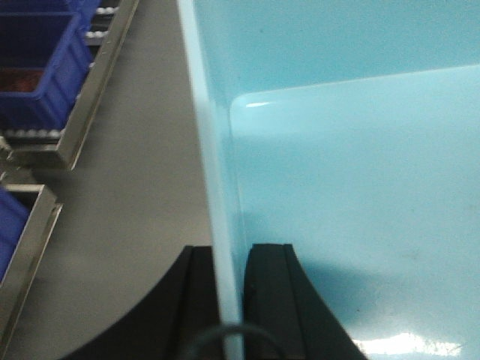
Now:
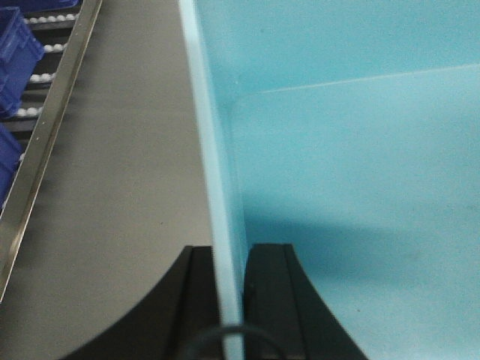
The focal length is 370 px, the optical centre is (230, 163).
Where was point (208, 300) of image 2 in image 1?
on the gripper
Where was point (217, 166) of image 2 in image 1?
[218, 171]
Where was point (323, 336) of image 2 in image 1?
on the gripper
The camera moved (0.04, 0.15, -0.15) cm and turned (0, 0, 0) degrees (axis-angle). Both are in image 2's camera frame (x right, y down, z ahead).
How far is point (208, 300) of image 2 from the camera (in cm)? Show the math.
Match in image 1: it moves with the camera, so can't triangulate
Depth by eye ≈ 8.5 cm
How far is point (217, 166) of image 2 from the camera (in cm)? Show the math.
Match in image 1: (218, 171)
Lens distortion: small
Corrected for the turn = (218, 171) rotated by (0, 0, 0) degrees = (218, 171)
Parallax in y = 171 - 166 = 5 px, too small to triangulate
Depth by eye ≈ 9.7 cm
